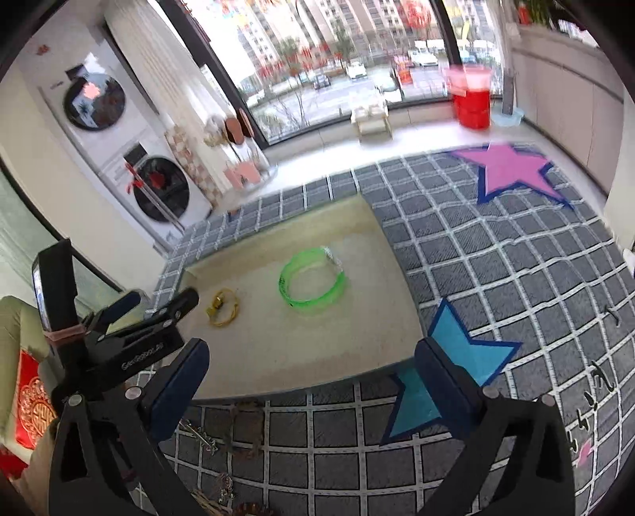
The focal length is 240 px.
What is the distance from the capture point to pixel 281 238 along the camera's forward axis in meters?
0.317

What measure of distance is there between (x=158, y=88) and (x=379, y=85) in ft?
5.615

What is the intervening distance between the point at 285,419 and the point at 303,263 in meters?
0.169

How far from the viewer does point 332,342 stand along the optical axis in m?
0.214

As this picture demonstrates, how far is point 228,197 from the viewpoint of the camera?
1.855m

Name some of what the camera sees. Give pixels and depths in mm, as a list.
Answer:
- checked mat (496, 278): 184 mm
- beige tray (372, 291): 233 mm

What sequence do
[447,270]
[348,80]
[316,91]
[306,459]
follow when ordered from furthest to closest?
[316,91] → [348,80] → [447,270] → [306,459]

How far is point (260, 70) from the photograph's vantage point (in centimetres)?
135.2

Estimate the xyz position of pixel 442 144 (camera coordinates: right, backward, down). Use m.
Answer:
(0.843, -1.243, -0.808)

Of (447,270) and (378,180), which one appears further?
(378,180)

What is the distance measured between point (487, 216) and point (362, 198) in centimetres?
15.5

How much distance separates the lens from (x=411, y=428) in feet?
0.480

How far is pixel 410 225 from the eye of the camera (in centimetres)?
26.5

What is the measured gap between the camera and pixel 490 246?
203 millimetres

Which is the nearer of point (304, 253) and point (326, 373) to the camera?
point (326, 373)

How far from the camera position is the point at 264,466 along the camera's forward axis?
164 mm

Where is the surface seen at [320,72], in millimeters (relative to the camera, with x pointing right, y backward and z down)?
(68, -1372, -1483)

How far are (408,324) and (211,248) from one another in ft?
1.140
